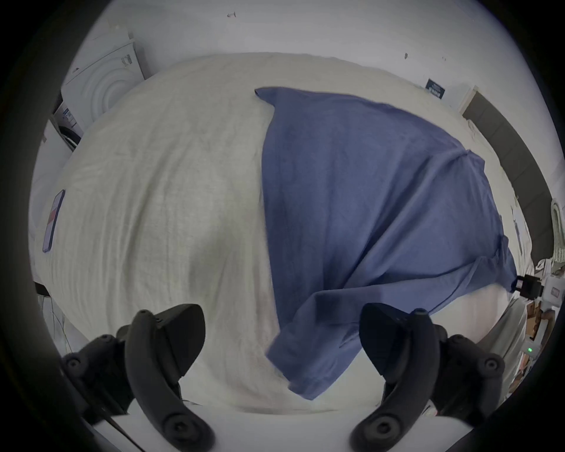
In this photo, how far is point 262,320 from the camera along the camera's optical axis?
123 mm

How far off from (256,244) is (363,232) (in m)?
0.106

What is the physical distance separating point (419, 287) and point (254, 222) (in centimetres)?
17.8

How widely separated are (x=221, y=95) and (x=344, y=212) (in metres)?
0.315

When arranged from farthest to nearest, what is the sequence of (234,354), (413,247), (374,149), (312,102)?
(312,102) → (374,149) → (413,247) → (234,354)

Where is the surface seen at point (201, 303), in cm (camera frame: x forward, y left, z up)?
(12.4, 7.1, -6.7)

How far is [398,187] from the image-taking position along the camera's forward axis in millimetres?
182

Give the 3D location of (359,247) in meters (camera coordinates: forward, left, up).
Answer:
(0.150, -0.074, -0.020)

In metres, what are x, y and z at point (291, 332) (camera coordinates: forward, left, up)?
(0.116, -0.006, -0.084)

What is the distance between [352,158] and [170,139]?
0.873 ft

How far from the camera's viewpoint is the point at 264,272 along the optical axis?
5.44 inches

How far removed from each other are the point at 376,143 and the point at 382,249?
17.3cm

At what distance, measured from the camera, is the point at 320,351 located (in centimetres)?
10.9

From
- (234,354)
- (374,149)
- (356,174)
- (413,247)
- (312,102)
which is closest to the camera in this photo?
(234,354)

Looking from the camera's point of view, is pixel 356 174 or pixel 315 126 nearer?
pixel 356 174

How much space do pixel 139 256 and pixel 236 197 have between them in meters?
0.124

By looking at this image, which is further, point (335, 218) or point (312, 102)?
point (312, 102)

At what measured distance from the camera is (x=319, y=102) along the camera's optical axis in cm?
24.6

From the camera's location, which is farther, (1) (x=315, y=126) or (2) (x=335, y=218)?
(1) (x=315, y=126)

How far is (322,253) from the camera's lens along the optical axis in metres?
0.147

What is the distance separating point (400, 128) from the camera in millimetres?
244

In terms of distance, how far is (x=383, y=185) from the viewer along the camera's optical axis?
18.1 centimetres

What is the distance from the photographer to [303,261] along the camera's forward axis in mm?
143
